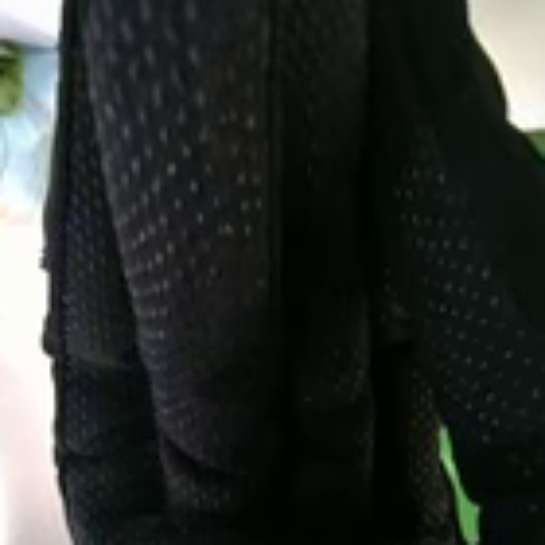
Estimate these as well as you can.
Query: How far into the scene is the spot at pixel x=33, y=290, counting from the camera?
Result: around 305 cm
Query: Is the spot at pixel x=1, y=344 less than 400 cm out from the lens?
Result: yes
Query: How far is the spot at pixel x=25, y=406 located from the spot at pixel x=29, y=371?
Result: around 15 cm
Query: Q: distance between the spot at pixel x=1, y=344 and the spot at pixel x=56, y=527?
Result: around 87 cm
